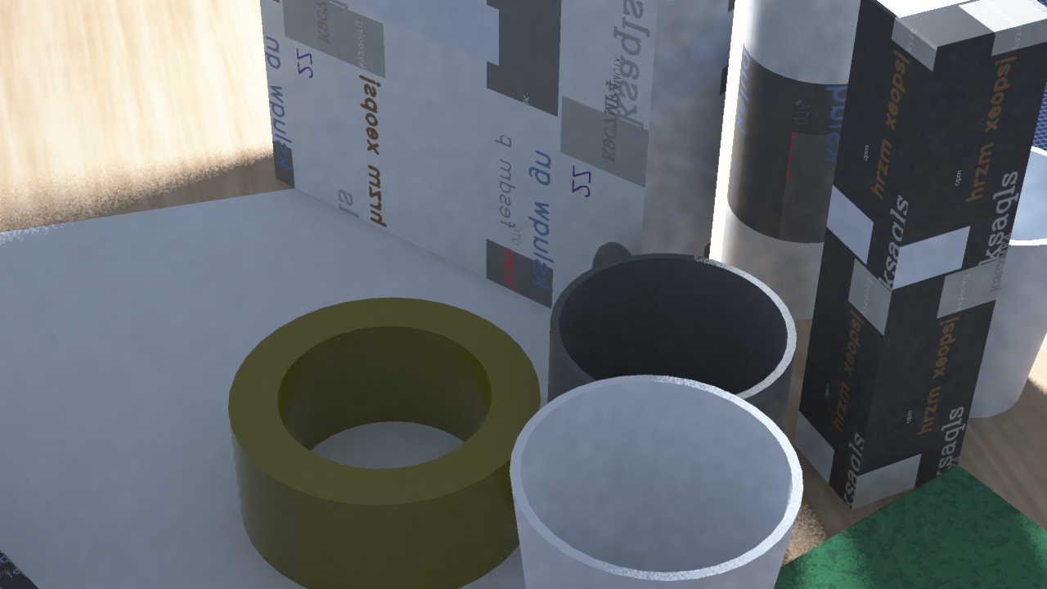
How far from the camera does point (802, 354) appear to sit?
0.715 metres

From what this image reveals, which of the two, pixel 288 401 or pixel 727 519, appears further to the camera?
pixel 288 401

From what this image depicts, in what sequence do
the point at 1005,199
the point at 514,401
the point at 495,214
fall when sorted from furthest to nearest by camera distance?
the point at 495,214
the point at 514,401
the point at 1005,199

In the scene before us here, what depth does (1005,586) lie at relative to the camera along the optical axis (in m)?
0.582

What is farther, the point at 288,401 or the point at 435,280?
the point at 435,280

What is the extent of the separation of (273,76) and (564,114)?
6.37 inches

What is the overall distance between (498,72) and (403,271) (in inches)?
4.46

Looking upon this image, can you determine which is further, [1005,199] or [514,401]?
[514,401]

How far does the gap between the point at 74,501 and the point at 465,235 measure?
0.201 m

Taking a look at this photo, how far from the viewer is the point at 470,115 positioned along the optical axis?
0.704m

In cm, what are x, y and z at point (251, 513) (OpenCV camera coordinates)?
(-9.6, 7.7, 61.4)

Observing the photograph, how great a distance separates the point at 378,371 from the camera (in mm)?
662

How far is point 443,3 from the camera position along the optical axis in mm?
681

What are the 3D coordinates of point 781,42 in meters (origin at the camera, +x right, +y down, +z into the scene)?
(0.097, -0.095, 0.658)

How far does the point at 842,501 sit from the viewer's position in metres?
0.649

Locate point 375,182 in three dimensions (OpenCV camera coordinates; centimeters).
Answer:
(-6.5, -4.9, 76.3)

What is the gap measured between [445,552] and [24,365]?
0.211 m

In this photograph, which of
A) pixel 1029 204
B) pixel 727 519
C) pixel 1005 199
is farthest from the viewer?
pixel 1029 204

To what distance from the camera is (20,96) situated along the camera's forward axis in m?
0.861

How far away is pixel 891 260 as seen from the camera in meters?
0.576

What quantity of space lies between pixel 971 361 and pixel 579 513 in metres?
0.169

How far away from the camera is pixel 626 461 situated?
542 mm

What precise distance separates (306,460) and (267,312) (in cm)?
15.1
